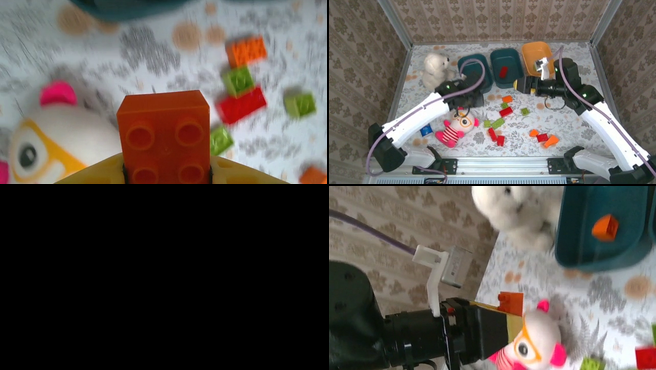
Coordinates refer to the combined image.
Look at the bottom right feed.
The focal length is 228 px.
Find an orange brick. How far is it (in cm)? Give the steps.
Position in the image: (605, 226)
Endpoints: (601, 240), (608, 214)
Apparent size = √((608 − 601)² + (240 − 214)²) = 27 px
True size ≈ 4.7 cm
Depth = focal length × true size / apparent size = 228 × 4.7 / 27 = 39.7 cm
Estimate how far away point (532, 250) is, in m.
0.602
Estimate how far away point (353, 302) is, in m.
0.155
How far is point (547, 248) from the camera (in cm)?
54.6
